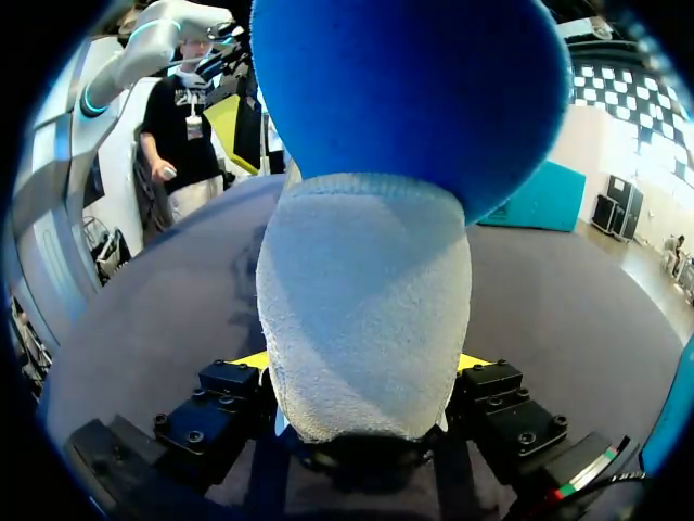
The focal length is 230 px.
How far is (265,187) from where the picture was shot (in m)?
0.619

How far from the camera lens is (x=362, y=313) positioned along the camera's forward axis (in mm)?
54

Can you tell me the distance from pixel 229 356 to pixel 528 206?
1.575 feet

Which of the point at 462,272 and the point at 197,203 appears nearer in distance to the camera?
the point at 462,272

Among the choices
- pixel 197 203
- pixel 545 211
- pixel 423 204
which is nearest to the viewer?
pixel 423 204

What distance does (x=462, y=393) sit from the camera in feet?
0.239

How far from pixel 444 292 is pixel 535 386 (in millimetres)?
136

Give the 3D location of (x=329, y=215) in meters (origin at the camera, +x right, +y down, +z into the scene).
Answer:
(-0.008, -0.013, 0.057)

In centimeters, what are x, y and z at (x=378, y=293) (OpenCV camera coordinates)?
(0.4, 0.6, 5.4)

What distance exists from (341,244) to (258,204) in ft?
1.592

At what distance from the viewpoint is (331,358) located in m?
0.054

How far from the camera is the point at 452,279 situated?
5.9cm

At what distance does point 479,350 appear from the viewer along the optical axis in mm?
145

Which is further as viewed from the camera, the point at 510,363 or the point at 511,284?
the point at 511,284

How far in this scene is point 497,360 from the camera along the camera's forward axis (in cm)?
13.4

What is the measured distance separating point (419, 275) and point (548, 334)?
7.28 inches

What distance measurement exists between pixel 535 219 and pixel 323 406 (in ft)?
1.539

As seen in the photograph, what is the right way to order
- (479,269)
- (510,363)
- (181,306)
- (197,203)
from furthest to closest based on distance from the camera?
(197,203) → (479,269) → (181,306) → (510,363)

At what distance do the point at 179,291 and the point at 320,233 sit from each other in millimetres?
245

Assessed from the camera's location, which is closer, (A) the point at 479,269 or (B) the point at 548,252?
(A) the point at 479,269

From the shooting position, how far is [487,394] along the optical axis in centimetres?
6.4

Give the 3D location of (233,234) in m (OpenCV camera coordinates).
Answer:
(-0.206, -0.051, 0.322)

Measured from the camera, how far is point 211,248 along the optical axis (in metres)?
0.287
